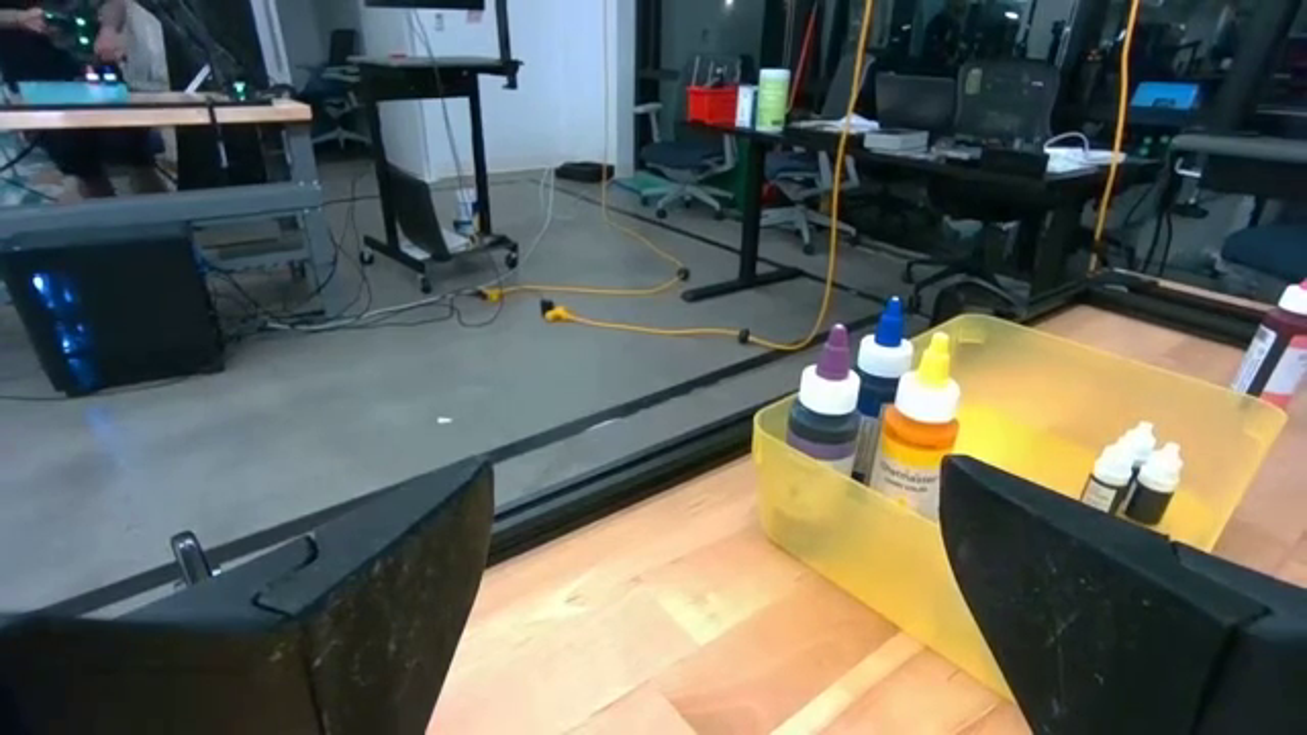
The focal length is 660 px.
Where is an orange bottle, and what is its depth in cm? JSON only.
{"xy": [920, 429], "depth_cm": 30.2}
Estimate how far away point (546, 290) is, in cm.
297.4
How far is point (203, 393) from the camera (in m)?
2.15
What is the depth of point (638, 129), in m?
4.37
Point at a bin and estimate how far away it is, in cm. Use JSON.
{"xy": [1054, 395], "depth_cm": 45.3}
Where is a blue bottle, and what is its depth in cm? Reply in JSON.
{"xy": [887, 350], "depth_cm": 34.5}
